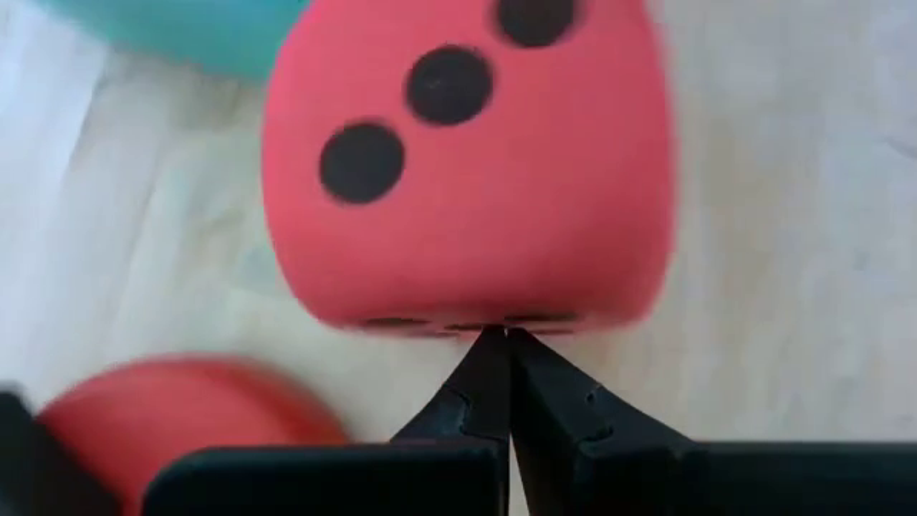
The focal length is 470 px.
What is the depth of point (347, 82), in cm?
8.2
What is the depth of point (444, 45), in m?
0.080
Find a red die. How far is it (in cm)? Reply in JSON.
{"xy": [469, 178], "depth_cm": 7.7}
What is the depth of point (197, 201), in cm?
18.5
